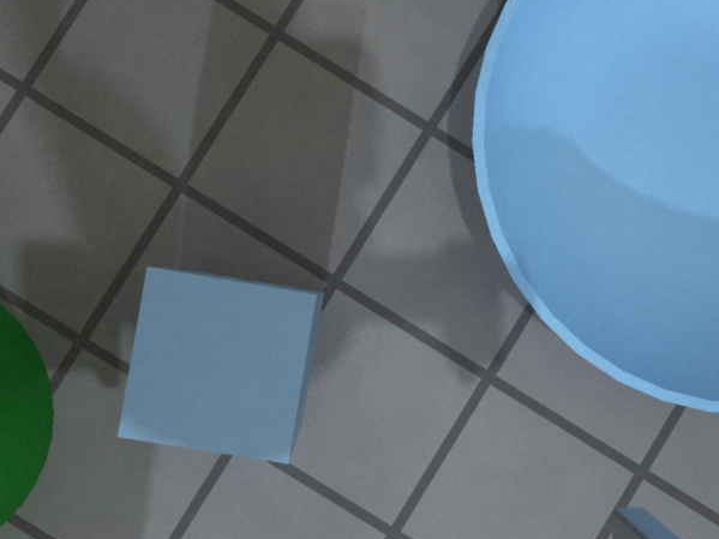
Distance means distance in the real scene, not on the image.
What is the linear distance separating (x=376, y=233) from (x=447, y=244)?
2.3 centimetres

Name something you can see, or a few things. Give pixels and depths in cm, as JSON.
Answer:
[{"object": "cube", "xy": [221, 364], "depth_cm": 14.5}, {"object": "bowl", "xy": [625, 178], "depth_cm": 18.6}]

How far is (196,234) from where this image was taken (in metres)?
0.187

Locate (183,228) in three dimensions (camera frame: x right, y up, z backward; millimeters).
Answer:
(-55, 13, -187)

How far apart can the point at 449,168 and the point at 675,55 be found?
79 mm

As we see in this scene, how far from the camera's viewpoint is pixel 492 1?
0.191m

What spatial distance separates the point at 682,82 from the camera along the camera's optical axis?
187 millimetres

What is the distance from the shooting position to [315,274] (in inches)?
7.39

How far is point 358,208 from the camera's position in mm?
188

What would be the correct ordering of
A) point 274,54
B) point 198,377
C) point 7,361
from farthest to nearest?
1. point 274,54
2. point 7,361
3. point 198,377

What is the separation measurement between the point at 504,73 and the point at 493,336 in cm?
7.9

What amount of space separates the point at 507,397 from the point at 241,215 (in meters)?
0.102

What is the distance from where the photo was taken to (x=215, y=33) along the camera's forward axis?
0.621 feet

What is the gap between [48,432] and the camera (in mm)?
183

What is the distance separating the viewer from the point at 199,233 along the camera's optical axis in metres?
0.187

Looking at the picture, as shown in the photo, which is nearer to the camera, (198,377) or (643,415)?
(198,377)

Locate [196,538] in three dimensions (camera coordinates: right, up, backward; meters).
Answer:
(-0.051, -0.083, -0.185)

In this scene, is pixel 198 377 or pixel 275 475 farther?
pixel 275 475
